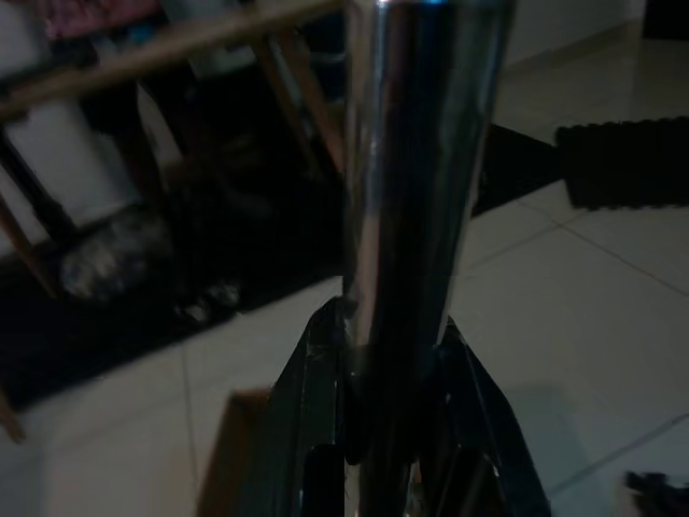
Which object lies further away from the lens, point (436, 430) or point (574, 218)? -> Point (574, 218)
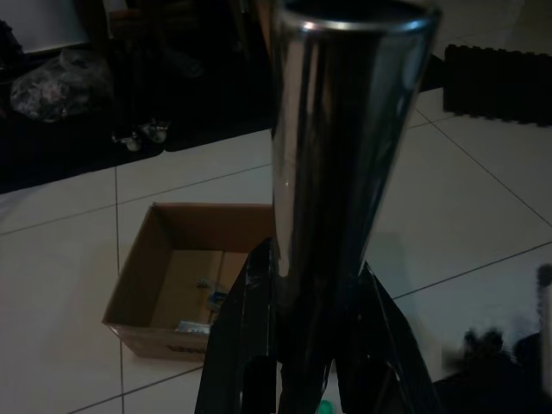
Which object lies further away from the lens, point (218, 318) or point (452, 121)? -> Point (452, 121)
